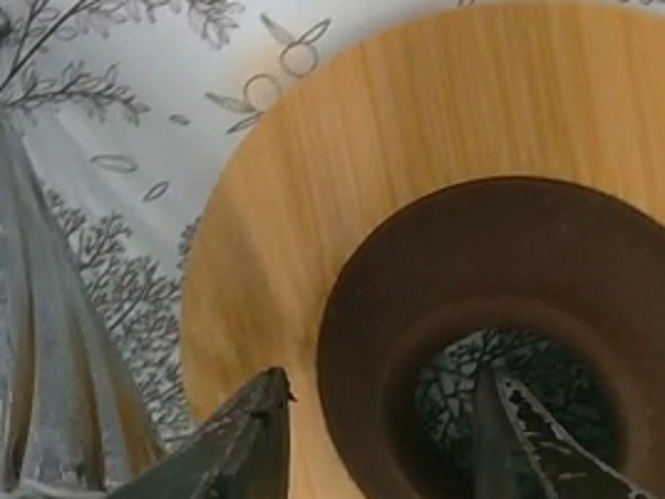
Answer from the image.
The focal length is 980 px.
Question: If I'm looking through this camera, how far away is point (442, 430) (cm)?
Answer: Around 15.4 cm.

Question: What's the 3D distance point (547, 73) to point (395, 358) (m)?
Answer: Around 0.047 m.

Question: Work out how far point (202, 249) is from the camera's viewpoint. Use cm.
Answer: Around 16.2 cm.

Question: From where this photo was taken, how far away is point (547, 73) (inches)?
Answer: Around 5.5 in.

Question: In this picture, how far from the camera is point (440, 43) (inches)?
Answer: Around 5.6 in.

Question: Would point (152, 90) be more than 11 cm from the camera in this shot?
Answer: Yes.

